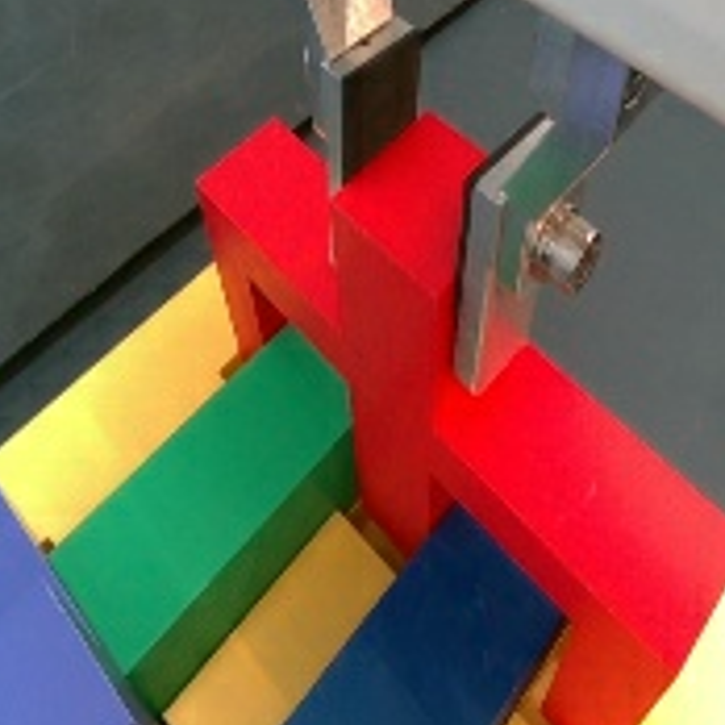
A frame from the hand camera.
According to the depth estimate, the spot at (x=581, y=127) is 103 millimetres from the camera.
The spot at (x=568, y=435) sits 146 millimetres from the camera.
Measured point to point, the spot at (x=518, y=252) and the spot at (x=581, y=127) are 19 millimetres apart.
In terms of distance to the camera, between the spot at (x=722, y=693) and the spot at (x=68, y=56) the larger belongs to the spot at (x=68, y=56).
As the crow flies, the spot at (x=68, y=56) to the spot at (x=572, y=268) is 293 millimetres.
